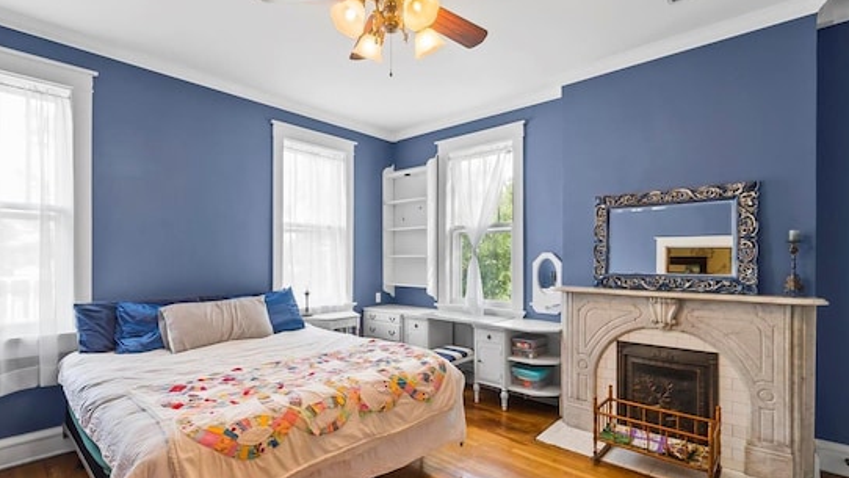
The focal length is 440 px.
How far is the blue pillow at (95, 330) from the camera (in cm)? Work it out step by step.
Opposite edges: (95, 302), (95, 352)
Actual span ~ 34.2 cm
Span in pixels = 352 - 302 = 50 px
Depth = focal length * actual span / span in pixels = 440 * 34.2 / 50 = 301.0 cm
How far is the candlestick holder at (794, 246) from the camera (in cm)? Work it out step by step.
Opposite edges: (793, 229), (793, 295)
Actual span ~ 39.4 cm
Span in pixels = 295 - 229 = 66 px
Depth = focal length * actual span / span in pixels = 440 * 39.4 / 66 = 262.7 cm
